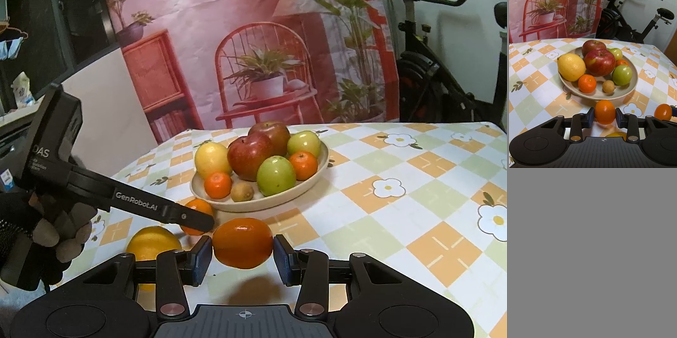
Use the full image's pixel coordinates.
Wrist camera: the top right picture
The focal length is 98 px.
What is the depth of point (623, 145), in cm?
5.5
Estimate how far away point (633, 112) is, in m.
0.193
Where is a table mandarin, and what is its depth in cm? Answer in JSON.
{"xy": [604, 111], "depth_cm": 13.4}
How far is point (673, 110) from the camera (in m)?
0.149
